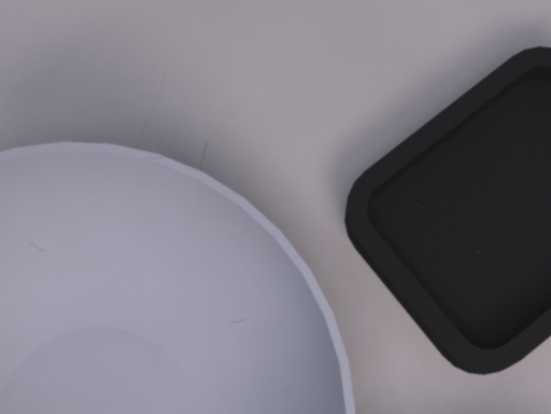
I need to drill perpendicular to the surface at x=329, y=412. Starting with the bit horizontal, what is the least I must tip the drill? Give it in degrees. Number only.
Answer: 24
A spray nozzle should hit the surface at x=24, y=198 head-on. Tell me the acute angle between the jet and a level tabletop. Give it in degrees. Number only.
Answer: 27
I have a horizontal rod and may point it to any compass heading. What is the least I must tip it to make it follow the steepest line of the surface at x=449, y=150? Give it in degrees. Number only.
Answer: 0
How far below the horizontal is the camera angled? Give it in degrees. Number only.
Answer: 77
